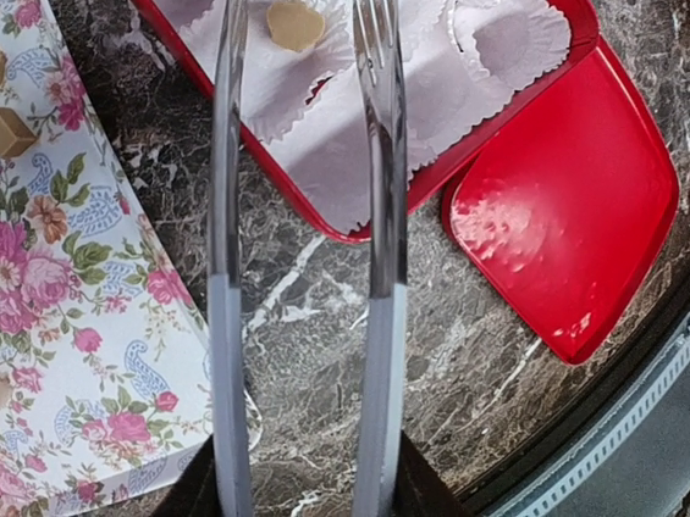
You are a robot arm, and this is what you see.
**Question:** Reading the picture as a north-up map, is the round tan chocolate located at 296,23 further north than the pale cream chocolate located at 7,135?
**Answer:** yes

**Question:** If a waterline drawn on the image rose steadily from its bottom edge, which of the pale cream chocolate located at 7,135 or the round tan chocolate located at 296,23 would it reach last?
**Answer:** the round tan chocolate

**Question:** If you sort the pale cream chocolate located at 7,135 and the round tan chocolate located at 296,23 by negative x ascending, which is at index 0, the round tan chocolate located at 296,23 or the pale cream chocolate located at 7,135?
**Answer:** the round tan chocolate

**Question:** If someone looked at this image through the back of the sheet, on which side of the pale cream chocolate located at 7,135 would they see the round tan chocolate located at 296,23, right or left?
**Answer:** left

